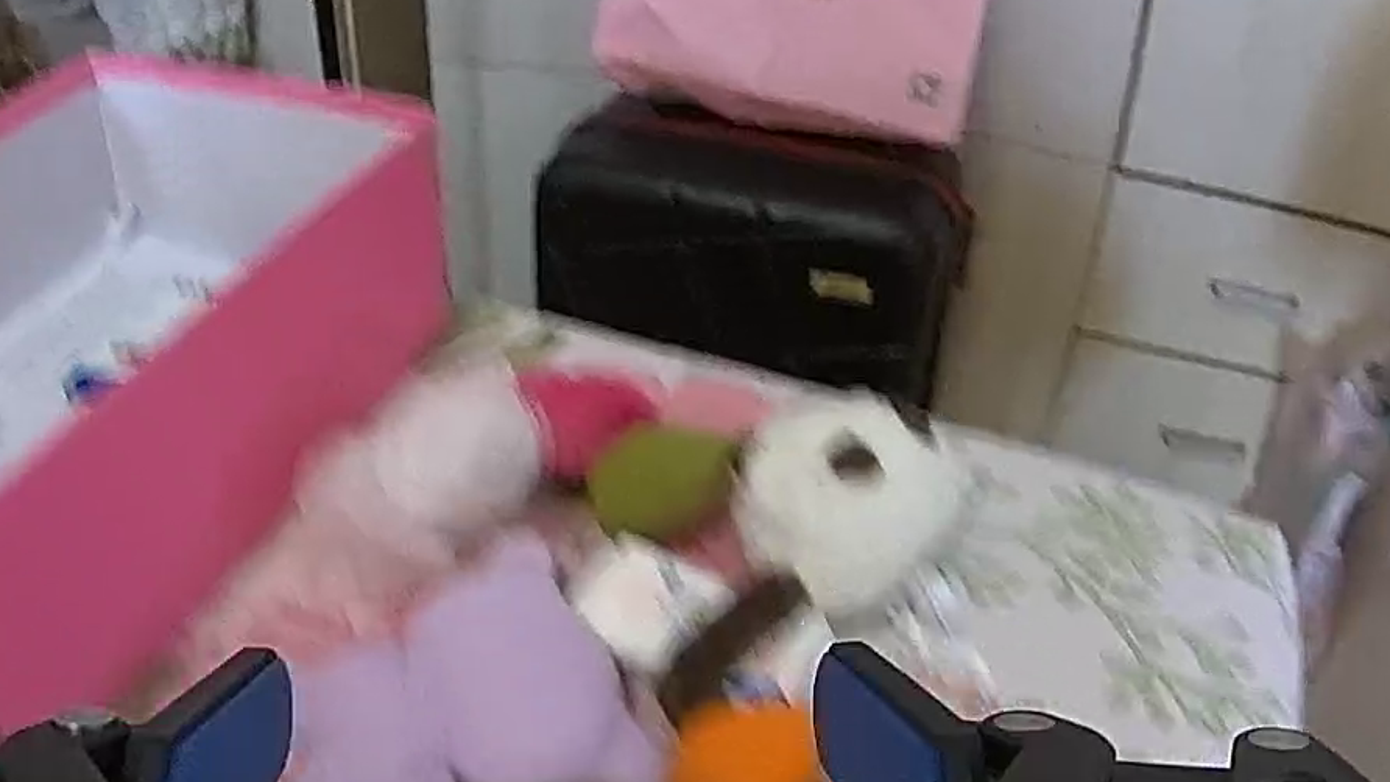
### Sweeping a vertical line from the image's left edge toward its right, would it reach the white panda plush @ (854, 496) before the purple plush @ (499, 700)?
no

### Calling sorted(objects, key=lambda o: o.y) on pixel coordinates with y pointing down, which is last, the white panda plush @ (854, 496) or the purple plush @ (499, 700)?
the purple plush

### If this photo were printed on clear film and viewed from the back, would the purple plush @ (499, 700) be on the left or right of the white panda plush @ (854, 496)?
right

